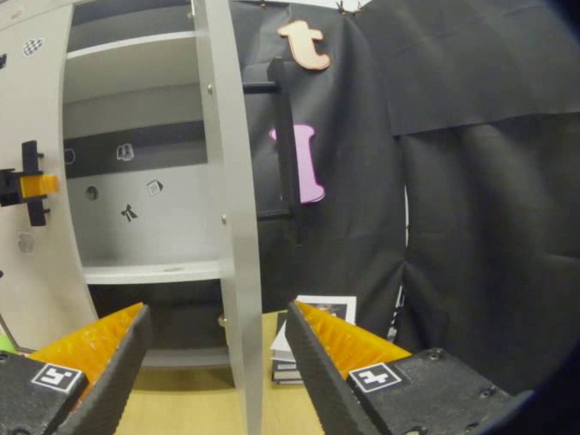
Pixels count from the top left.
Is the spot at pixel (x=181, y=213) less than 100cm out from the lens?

yes

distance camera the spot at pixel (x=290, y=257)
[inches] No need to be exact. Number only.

40

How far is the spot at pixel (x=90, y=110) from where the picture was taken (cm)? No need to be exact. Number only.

51

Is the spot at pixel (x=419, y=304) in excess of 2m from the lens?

no

